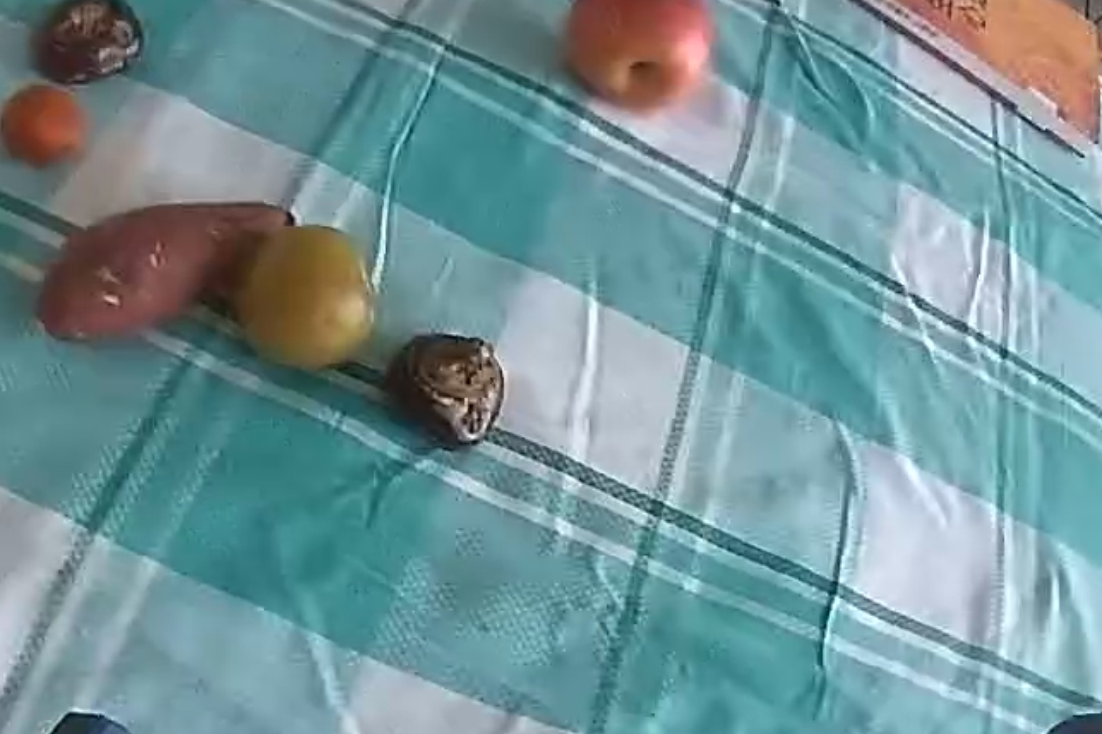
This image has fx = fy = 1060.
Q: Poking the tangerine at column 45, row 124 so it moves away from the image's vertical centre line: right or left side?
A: right
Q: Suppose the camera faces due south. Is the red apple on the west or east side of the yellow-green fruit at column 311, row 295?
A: west
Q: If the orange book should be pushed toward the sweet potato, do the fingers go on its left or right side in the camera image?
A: right
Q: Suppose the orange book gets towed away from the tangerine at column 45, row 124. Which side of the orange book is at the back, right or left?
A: left
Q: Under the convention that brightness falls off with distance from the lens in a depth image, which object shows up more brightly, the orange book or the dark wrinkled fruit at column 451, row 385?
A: the dark wrinkled fruit
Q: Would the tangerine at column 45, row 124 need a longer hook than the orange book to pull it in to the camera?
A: no
